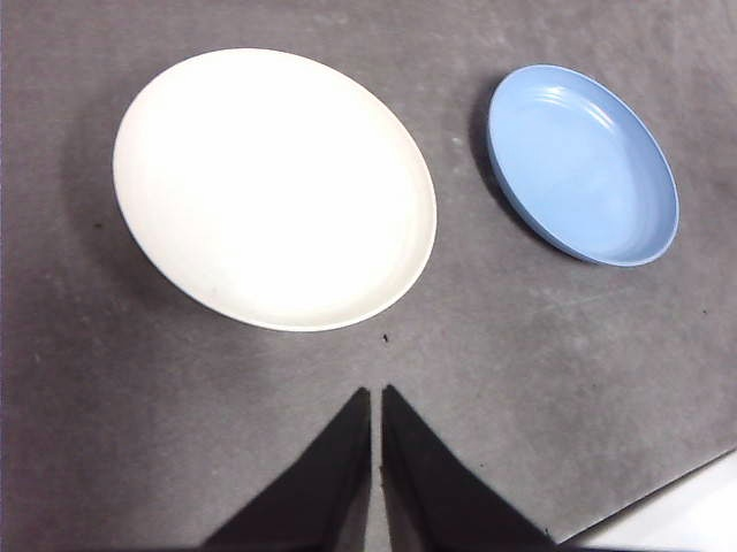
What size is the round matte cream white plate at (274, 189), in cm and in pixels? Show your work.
True size: about 19.8 cm
Edges: (125, 115), (424, 265)
Size in the image = sqrt((424 - 125)^2 + (265 - 115)^2) = 335 px
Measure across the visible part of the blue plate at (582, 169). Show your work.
True size: about 19.8 cm
Edges: (499, 86), (664, 251)
Size in the image = sqrt((664 - 499)^2 + (251 - 86)^2) = 233 px
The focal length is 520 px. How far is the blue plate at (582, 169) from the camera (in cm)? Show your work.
Depth = focal length * true size / size in the image = 520 * 19.8 / 233 = 44.2 cm
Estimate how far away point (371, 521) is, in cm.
29.2
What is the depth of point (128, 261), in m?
0.295
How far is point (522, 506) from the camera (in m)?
0.330
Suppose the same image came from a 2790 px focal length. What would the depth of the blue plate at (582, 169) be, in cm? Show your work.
Depth = focal length * true size / size in the image = 2790 * 19.8 / 233 = 237.1 cm
